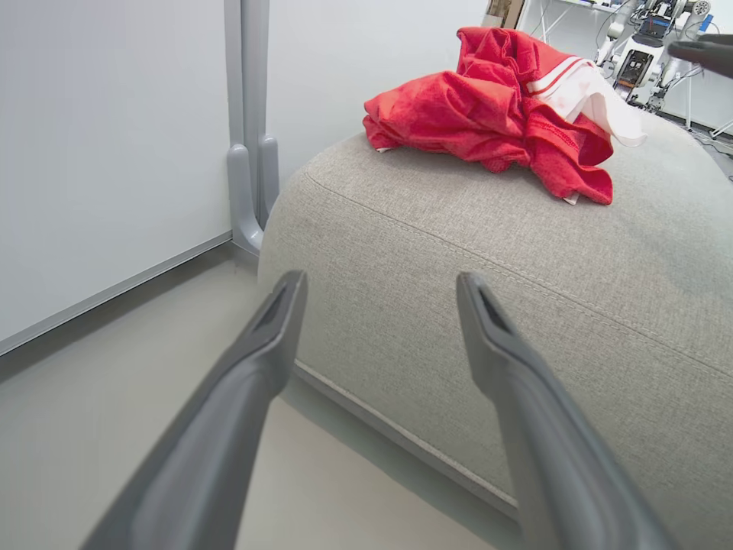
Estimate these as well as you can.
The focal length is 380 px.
1. Pixel (76,91) is how far from the camera?
1) 0.721 m
2) 0.385 m
3) 1.349 m
4) 0.206 m
2)
2. Estimate the distance between the camera and pixel (671,286).
1) 0.279 m
2) 1.277 m
3) 0.130 m
4) 0.597 m
1)
3. How far into the scene is pixel (505,209), counting from the camera?
1) 0.327 m
2) 0.199 m
3) 0.121 m
1)
